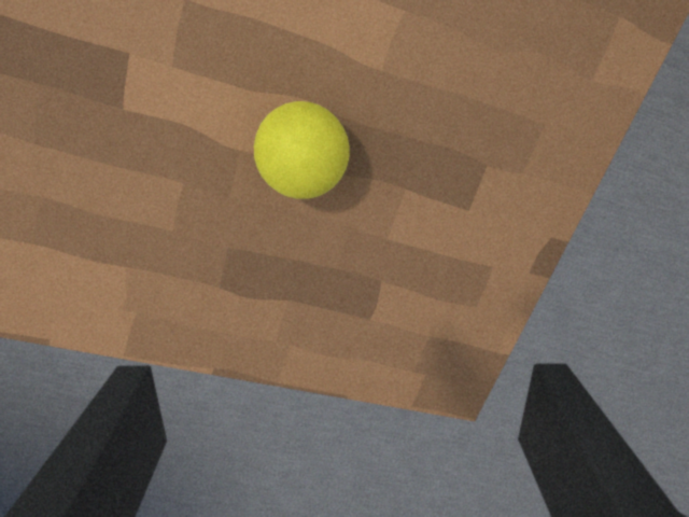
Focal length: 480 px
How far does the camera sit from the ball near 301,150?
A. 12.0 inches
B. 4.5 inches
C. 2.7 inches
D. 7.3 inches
A
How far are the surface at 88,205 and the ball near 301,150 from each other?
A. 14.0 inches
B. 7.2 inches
B
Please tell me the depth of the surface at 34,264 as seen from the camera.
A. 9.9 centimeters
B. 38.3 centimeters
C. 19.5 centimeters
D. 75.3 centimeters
B
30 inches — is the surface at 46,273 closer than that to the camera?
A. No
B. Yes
B
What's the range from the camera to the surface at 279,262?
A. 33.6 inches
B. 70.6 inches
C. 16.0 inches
C
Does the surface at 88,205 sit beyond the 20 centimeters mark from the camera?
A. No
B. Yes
B
